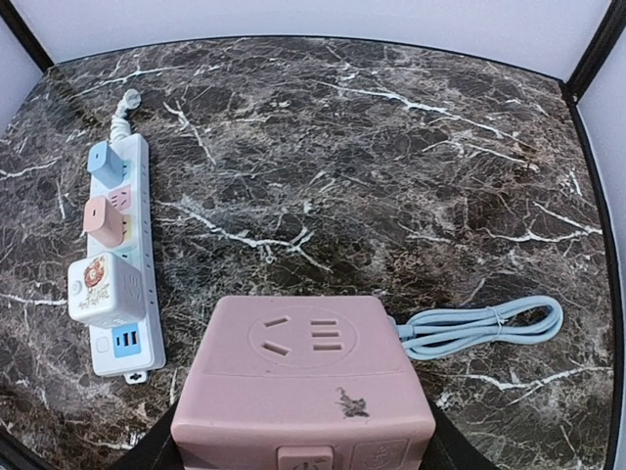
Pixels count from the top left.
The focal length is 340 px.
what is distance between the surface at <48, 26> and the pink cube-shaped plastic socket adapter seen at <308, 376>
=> The real-world distance between the surface at <48, 26> and the pink cube-shaped plastic socket adapter seen at <308, 376> is approximately 905mm.
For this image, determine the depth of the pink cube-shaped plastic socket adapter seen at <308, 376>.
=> Judging by eye, the pink cube-shaped plastic socket adapter seen at <308, 376> is 75mm from the camera.
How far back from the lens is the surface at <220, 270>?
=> Looking through the camera, the surface at <220, 270> is about 346mm away.
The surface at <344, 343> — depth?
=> In this image, the depth of the surface at <344, 343> is roughly 88mm.
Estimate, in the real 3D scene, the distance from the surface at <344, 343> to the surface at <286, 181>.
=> The real-world distance between the surface at <344, 343> and the surface at <286, 181> is approximately 310mm.
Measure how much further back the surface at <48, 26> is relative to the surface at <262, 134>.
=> The surface at <48, 26> is more remote from the camera than the surface at <262, 134> by 101mm.
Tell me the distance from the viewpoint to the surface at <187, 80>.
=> Seen from the camera, the surface at <187, 80> lies at a depth of 479mm.
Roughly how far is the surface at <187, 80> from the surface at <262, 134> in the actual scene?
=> The estimated distance from the surface at <262, 134> to the surface at <187, 80> is 192mm.
